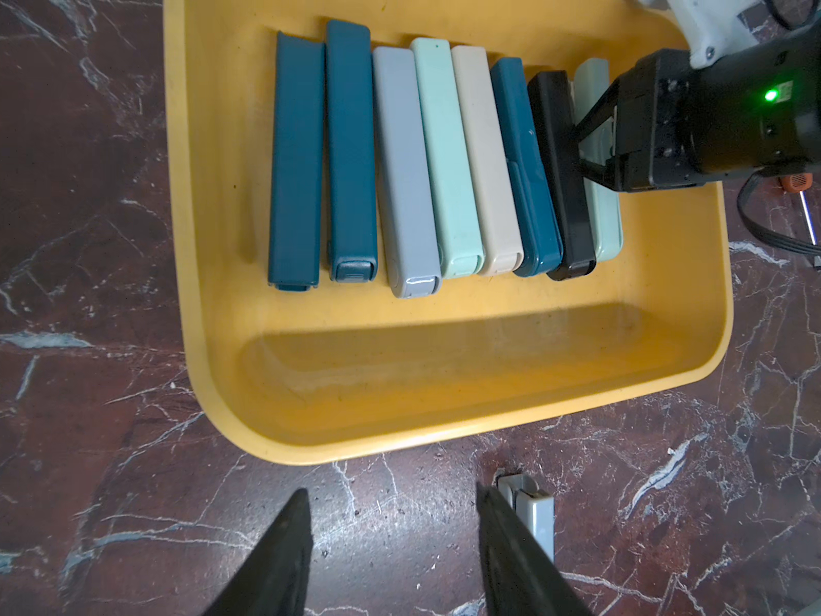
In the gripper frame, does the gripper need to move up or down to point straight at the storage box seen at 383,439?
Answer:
Down.
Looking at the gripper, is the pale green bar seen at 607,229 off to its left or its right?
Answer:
Right.
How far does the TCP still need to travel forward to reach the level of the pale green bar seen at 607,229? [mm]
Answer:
191mm.
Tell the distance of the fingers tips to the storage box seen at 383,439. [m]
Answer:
0.067m.
